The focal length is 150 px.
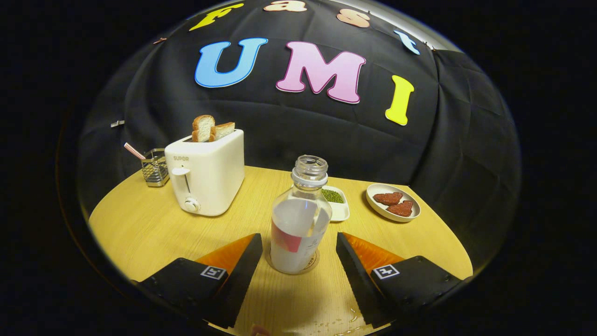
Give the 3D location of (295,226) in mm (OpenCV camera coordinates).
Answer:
(-6, 52, 125)

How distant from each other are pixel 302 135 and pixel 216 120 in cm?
35.9

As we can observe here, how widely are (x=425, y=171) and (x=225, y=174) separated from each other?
3.424ft

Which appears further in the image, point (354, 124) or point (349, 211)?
point (354, 124)

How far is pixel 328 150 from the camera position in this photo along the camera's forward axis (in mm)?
633

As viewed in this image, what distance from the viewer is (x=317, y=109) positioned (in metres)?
0.547

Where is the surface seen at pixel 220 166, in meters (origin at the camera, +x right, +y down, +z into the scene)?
(-0.143, -0.015, 0.241)

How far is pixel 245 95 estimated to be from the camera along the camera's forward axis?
48.2 cm

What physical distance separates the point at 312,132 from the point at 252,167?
0.919ft

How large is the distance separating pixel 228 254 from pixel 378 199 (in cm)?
44.0

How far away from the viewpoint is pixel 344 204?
0.378 m

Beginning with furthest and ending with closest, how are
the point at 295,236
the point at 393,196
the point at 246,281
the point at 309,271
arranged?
the point at 393,196, the point at 309,271, the point at 295,236, the point at 246,281

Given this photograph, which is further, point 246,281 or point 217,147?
point 217,147

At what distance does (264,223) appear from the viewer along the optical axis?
282 millimetres

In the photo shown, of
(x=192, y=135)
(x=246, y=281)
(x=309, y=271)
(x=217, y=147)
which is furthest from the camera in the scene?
(x=192, y=135)

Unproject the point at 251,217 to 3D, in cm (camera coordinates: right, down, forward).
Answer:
(-10.5, 10.3, 29.5)

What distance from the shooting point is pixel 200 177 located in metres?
0.211

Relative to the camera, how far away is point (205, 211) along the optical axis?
0.814 ft

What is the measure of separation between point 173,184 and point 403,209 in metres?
0.572

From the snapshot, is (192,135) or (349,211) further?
(349,211)

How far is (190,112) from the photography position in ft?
1.508

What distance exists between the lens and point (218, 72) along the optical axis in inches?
15.95

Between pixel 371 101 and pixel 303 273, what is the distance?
721 mm
